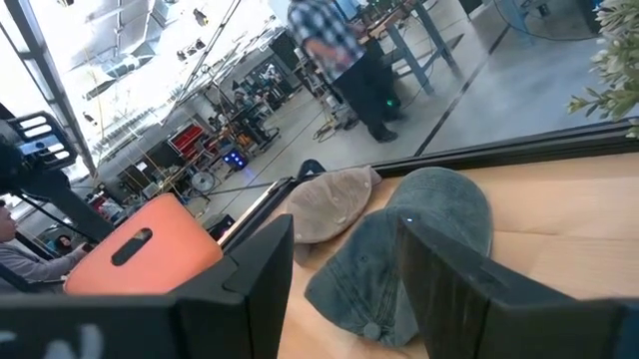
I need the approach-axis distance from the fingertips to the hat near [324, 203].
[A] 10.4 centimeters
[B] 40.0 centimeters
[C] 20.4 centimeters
B
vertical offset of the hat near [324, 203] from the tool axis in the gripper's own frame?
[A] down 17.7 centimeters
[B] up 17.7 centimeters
A
